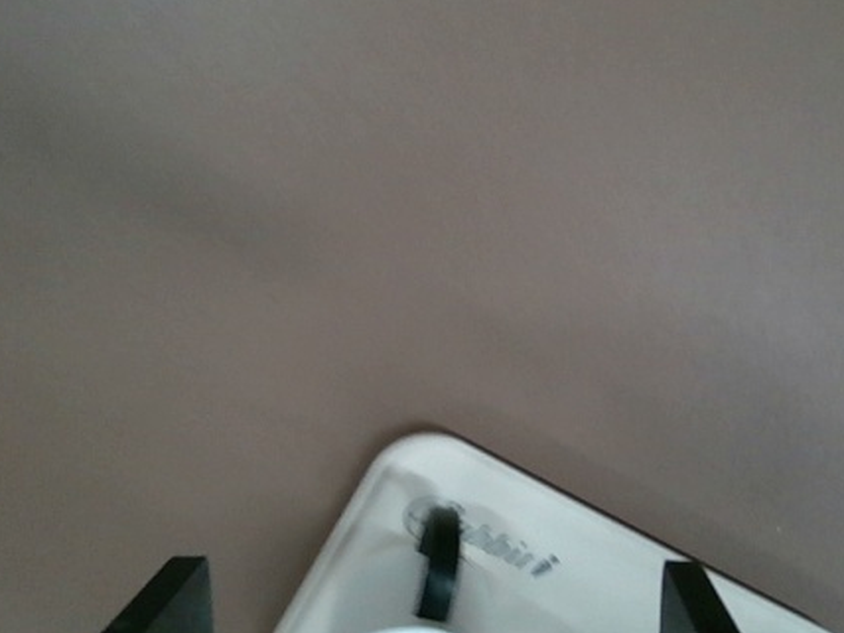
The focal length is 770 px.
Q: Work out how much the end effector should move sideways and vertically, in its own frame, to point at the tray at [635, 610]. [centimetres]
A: 9.5 right, then 12.7 down
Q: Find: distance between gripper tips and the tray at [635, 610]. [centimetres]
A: 29.7
